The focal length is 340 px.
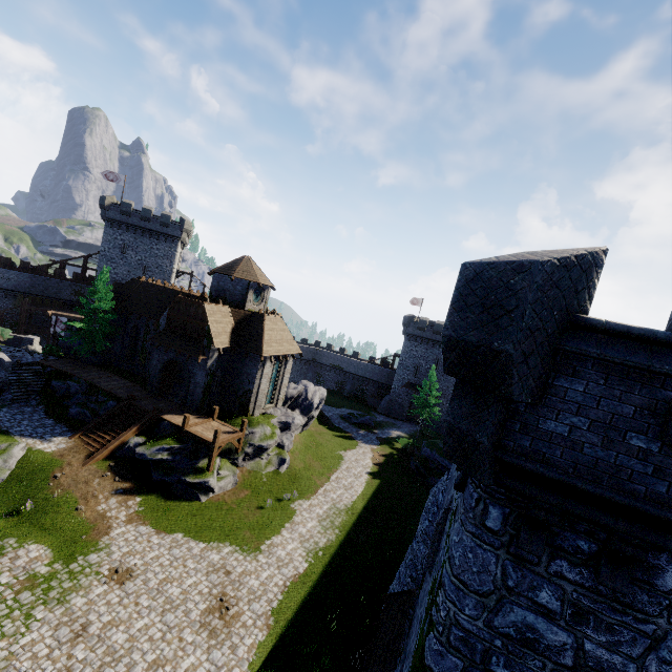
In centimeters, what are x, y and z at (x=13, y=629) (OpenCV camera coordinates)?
(-1279, 1163, 1331)

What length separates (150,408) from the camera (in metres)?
26.6

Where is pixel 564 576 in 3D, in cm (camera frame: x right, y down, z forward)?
(330, 348, 486)

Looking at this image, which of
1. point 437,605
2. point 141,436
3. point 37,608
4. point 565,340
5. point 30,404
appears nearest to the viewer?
point 565,340

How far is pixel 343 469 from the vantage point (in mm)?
33156

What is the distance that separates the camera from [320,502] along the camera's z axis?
26.9 meters

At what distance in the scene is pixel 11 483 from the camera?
19.5 metres

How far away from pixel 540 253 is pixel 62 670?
20.3 metres

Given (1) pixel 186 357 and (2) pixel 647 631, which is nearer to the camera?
(2) pixel 647 631

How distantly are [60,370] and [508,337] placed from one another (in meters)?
37.3

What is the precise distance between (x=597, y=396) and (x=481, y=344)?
1544 millimetres

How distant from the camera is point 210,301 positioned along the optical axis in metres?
30.3

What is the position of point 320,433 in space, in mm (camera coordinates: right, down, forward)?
(-1829, 11671, 40375)

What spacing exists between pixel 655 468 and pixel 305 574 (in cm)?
2041

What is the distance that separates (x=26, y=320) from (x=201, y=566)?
163 ft

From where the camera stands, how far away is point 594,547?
472 cm

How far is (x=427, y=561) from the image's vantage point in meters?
10.9

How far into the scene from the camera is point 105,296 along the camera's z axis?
107 ft

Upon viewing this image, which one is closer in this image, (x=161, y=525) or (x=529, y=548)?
(x=529, y=548)

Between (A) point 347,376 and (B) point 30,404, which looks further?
(A) point 347,376

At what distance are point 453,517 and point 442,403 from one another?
49.9 m

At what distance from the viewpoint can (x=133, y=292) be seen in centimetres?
3597

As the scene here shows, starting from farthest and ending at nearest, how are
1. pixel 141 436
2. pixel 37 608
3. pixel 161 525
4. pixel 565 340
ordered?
pixel 141 436
pixel 161 525
pixel 37 608
pixel 565 340
